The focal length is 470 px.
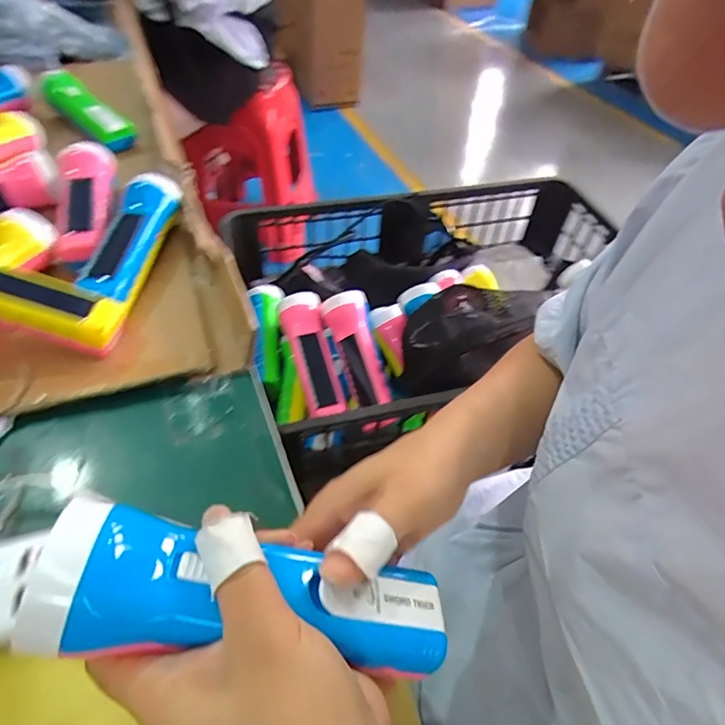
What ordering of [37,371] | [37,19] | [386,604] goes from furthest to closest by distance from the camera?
1. [37,19]
2. [37,371]
3. [386,604]

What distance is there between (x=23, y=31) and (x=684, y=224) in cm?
100.6

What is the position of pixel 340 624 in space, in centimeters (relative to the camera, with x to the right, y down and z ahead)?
(-0.9, 10.5, 18.8)

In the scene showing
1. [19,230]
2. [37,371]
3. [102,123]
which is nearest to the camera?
[37,371]

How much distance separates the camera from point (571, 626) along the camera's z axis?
0.719ft

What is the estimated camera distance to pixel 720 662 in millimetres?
155

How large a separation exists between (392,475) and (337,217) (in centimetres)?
58.7

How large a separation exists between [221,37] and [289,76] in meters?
0.28

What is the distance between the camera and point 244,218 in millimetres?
703

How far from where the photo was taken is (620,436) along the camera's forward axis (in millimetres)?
205

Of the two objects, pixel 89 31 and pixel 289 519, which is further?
pixel 89 31

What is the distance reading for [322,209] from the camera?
28.78 inches

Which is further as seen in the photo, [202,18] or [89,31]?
[202,18]

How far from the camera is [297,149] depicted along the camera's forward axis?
166.9 cm

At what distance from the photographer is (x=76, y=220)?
0.53 meters

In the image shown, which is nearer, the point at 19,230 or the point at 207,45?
the point at 19,230

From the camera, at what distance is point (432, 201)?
757mm

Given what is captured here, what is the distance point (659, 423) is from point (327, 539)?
0.15 m

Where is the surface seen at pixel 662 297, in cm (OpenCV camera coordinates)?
(13.5, -2.9, 21.1)

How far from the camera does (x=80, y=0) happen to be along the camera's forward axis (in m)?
1.09

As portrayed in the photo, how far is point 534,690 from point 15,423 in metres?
0.39

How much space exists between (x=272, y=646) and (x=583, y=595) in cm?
14.0

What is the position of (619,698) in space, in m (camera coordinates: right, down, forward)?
(0.105, 0.137, 0.191)
